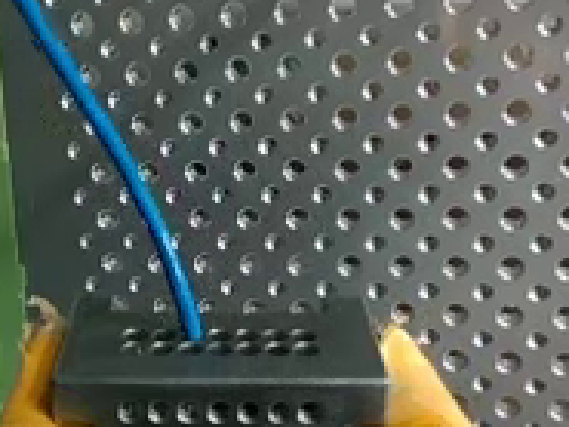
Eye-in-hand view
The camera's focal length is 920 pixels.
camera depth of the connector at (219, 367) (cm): 11.9
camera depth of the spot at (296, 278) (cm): 37.5
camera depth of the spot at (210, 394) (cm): 11.6
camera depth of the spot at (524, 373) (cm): 37.3
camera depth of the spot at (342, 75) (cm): 34.5
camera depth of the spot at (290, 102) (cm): 35.1
